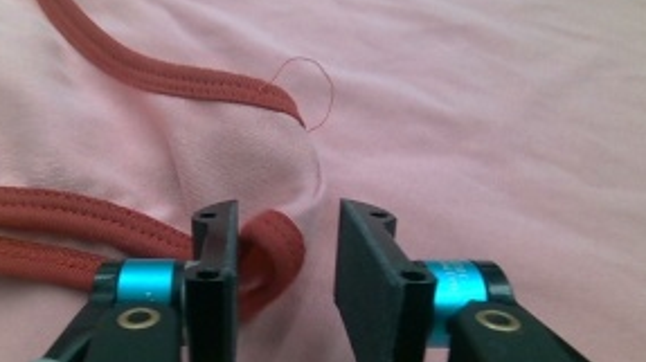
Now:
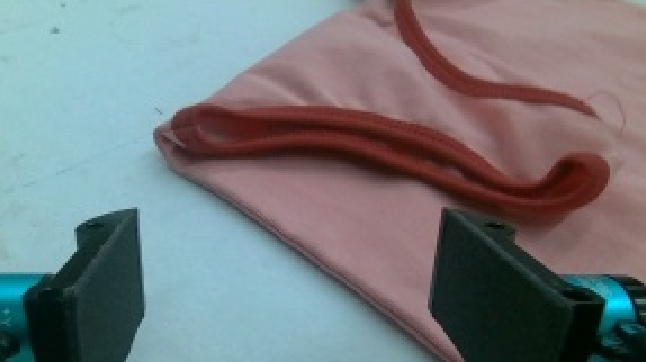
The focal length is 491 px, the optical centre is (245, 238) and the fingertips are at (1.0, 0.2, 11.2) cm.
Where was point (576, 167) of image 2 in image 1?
[255, 246]
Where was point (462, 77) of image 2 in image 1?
[117, 54]
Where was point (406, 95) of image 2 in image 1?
[16, 131]
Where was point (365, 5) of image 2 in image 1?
out of view
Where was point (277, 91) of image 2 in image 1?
out of view
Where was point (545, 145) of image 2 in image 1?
[225, 177]
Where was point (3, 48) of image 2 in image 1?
out of view
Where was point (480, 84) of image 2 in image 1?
[139, 66]
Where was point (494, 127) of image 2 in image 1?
[163, 139]
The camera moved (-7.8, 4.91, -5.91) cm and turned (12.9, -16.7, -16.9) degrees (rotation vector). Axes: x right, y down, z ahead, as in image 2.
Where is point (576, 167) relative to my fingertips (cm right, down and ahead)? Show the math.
Same point in image 1: (255, 246)
Lens distortion: small
Corrected for the turn = (255, 246) rotated by (-12.9, 16.7, 16.9) degrees = (384, 386)
Disparity in y = 386 − 167 = 219 px
Pixels from centre = 386 − 238 = 148 px
Depth = (focal length × move down − pixels from centre × move ahead) ÷ disparity = (491 × 4.91 − 148 × (-5.91)) ÷ 219 = (2410.81 − (-874.68)) ÷ 219 = 3285.49 ÷ 219 = 15.0 cm
Right of the camera = (x − centre x) × depth ÷ focal length = (576 − 245) × 15.0 ÷ 491 = 10.1 cm
Down from the camera = (y − centre y) × depth ÷ focal length = (167 − 238) × 15.0 ÷ 491 = -2.2 cm
From the fingertips = (right, down, depth) − fingertips = (10.1, -2.2, 15.0) − (1.0, 0.2, 11.2) = (9.1, -2.4, 3.8) cm
Between the fingers? no
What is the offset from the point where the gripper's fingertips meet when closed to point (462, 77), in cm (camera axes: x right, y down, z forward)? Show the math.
Same point in image 1: (117, 54)
Lens distortion: small
Corrected for the turn = (117, 54) rotated by (-12.9, 16.7, 16.9) degrees = (303, 167)
Disparity in x = 303 − 462 = -159 px
Pixels from centre = 303 − 245 = 58 px
Depth = (focal length × move right − pixels from centre × move ahead) ÷ disparity = (491 × (-7.8) − 58 × (-5.91)) ÷ (-159) = (-3829.8 − (-342.78)) ÷ (-159) = -3487.02 ÷ (-159) = 21.9 cm
Right of the camera ≈ 9.8 cm
Down from the camera ≈ -7.3 cm
From the fingertips = (right, down, depth) − fingertips = (9.8, -7.3, 21.9) − (1.0, 0.2, 11.2) = (8.8, -7.5, 10.7) cm
Between the fingers? no
